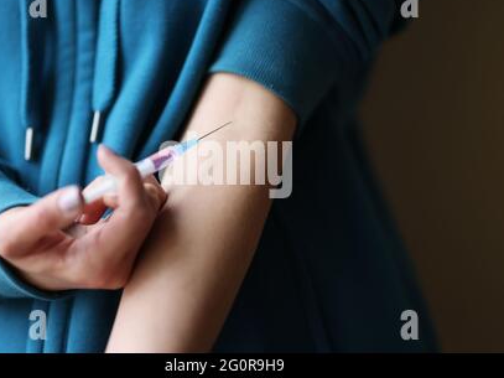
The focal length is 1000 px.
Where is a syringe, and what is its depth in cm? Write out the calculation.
Position in the image: (146, 166)
Endpoints: (83, 197), (229, 123)
Size in the image = sqrt((229 - 83)**2 + (197 - 123)**2) = 164 px
True size ~ 11.0 cm
Depth = focal length * true size / size in the image = 1000 * 11.0 / 164 = 67.1 cm
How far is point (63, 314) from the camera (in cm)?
70.7
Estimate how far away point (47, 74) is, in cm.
72.9
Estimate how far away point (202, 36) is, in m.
0.715
